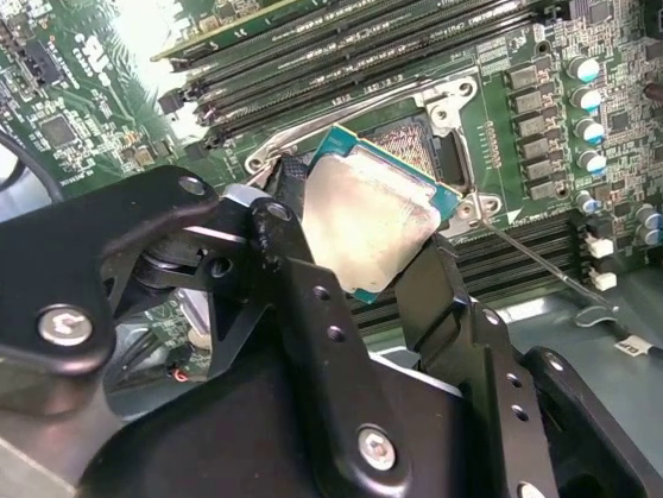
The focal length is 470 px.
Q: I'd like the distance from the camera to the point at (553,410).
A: 104 millimetres.
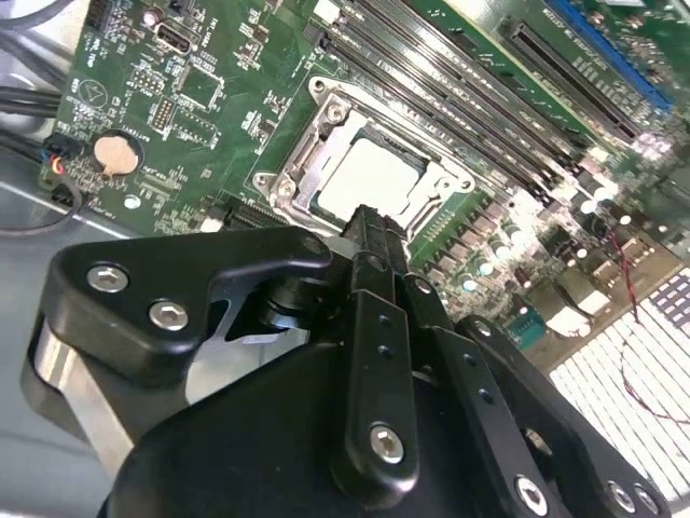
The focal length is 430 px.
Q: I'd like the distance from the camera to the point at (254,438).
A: 61 millimetres.
